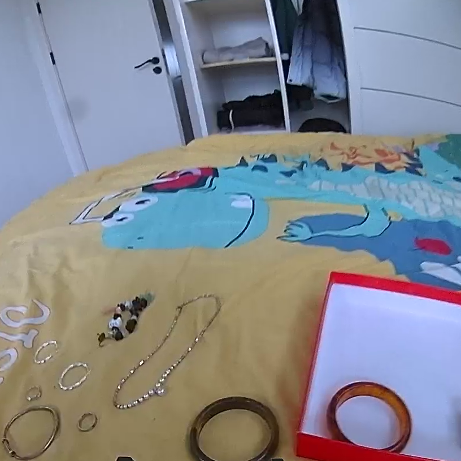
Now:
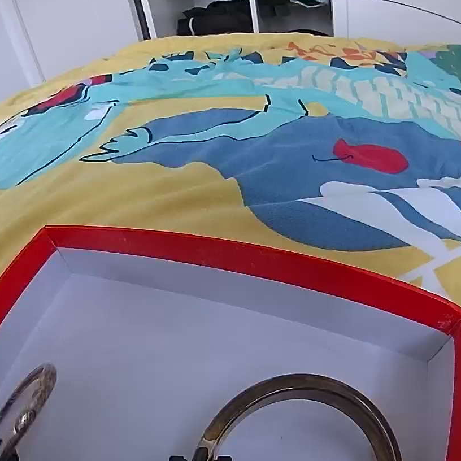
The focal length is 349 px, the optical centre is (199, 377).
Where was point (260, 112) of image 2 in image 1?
[366, 217]
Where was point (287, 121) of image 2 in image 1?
[386, 225]
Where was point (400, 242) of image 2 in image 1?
out of view
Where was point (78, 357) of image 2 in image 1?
[363, 334]
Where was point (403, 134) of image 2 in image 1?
[443, 229]
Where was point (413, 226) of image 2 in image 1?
out of view
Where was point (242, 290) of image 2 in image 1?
[421, 306]
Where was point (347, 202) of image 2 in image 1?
[439, 272]
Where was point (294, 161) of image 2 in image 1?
[404, 251]
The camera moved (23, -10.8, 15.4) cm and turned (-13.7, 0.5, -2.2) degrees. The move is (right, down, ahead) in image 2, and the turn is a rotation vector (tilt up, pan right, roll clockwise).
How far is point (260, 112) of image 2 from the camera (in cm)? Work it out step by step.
Match in image 1: (366, 217)
Lens distortion: too large to triangulate
Depth ≈ 26.1 cm
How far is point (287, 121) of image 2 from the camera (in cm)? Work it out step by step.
Match in image 1: (386, 225)
Lens distortion: too large to triangulate
Depth ≈ 24.6 cm
